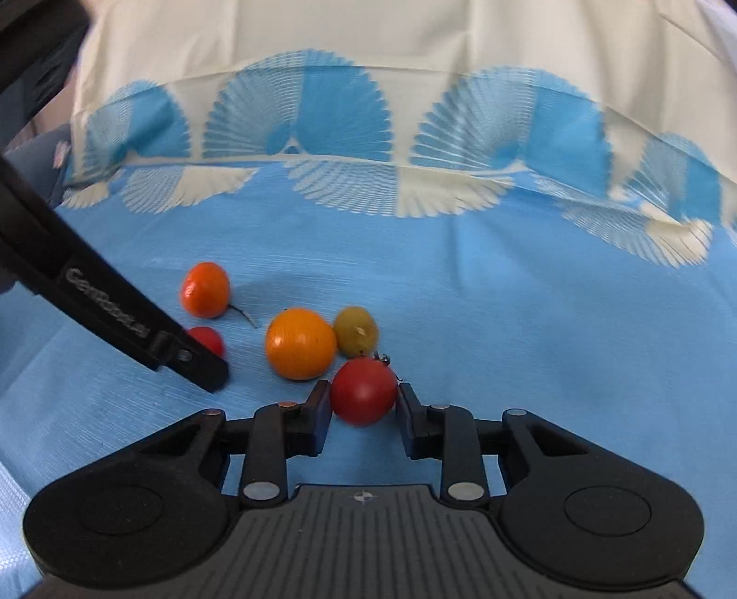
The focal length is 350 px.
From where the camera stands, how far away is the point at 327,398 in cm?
11.6

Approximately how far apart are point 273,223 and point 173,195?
186mm

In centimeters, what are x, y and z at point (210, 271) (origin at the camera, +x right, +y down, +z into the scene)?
(-9.9, -1.8, 20.1)

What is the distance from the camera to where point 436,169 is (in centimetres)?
38.3

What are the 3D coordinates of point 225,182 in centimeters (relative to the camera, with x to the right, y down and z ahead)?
(-17.5, -14.5, 38.5)

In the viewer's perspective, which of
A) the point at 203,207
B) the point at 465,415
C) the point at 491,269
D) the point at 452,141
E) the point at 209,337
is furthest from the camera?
the point at 452,141

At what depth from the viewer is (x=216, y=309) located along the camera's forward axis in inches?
7.93

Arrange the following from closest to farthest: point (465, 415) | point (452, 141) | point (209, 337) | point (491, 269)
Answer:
point (465, 415), point (209, 337), point (491, 269), point (452, 141)

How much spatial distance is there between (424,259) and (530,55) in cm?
30.9

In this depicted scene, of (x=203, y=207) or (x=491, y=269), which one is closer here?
(x=491, y=269)

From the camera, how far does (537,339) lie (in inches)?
7.10

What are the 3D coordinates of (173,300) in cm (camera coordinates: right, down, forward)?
(-14.1, 0.0, 22.4)

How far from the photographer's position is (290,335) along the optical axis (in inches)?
6.14

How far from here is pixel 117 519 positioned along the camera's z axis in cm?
3.9

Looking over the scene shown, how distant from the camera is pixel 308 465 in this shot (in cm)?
13.1

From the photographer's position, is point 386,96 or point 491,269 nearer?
point 491,269

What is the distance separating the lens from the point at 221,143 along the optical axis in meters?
0.416

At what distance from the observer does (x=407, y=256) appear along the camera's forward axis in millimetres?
252

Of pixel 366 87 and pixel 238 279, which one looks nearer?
pixel 238 279

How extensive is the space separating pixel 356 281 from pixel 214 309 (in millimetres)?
94

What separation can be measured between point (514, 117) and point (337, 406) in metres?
0.387

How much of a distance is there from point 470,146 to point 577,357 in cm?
30.0

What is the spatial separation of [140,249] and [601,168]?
518 millimetres
